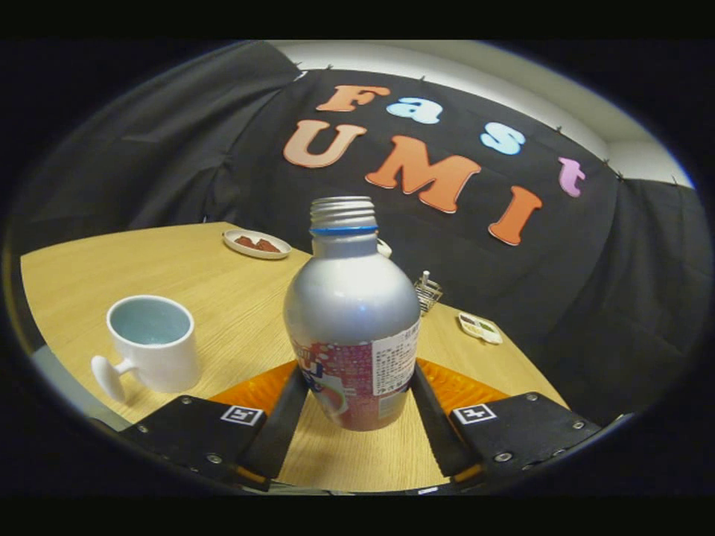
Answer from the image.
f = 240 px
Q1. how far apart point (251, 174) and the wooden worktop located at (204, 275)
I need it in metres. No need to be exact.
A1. 0.75 meters.

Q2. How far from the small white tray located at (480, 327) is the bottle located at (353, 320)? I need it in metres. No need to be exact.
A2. 0.78 meters.

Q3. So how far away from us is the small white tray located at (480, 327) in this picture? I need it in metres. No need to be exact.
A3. 0.72 meters.

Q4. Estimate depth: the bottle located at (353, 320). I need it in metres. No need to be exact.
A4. 0.09 meters.

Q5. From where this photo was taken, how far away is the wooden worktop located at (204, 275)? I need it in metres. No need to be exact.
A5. 0.42 meters.

